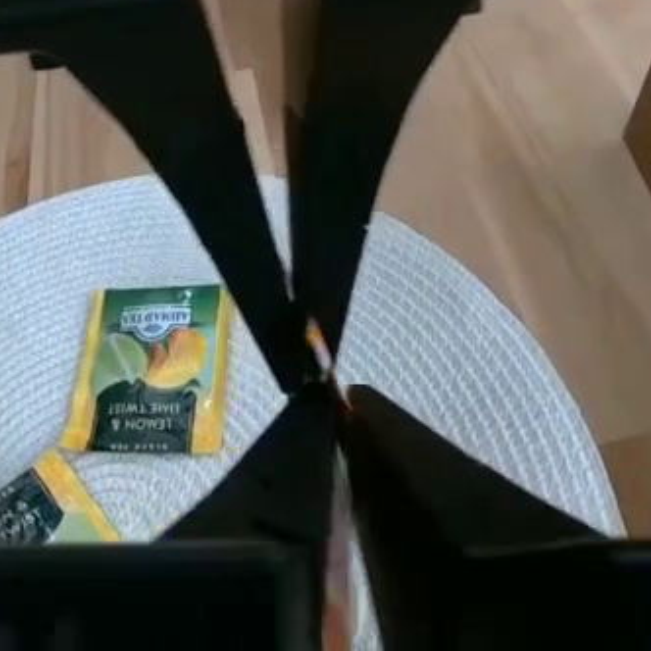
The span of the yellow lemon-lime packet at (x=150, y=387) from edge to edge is 6.4 cm.
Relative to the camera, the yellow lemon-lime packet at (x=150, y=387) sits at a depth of 26.3 cm.
